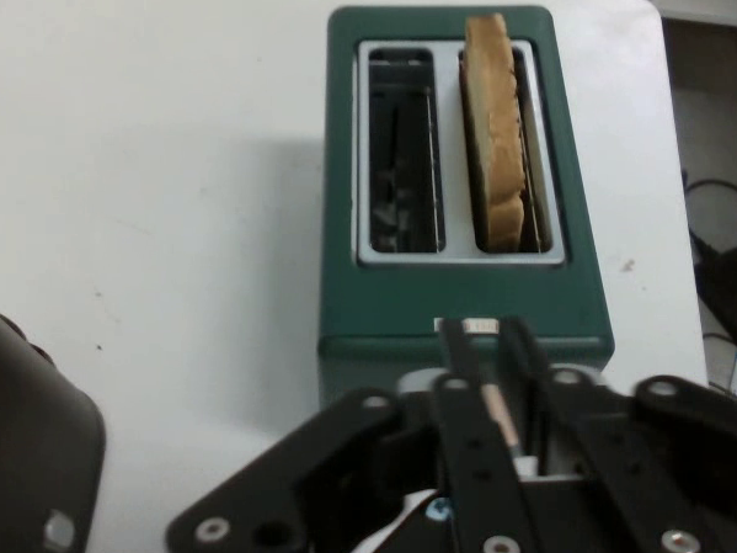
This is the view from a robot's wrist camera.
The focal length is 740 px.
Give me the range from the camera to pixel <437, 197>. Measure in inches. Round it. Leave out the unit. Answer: 14
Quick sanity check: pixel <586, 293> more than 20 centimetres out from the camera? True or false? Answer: true
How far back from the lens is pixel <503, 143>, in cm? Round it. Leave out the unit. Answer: 31
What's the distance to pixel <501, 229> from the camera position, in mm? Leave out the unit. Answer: 340
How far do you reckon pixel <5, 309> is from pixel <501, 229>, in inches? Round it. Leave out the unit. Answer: 13
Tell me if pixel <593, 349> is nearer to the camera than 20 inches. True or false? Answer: true
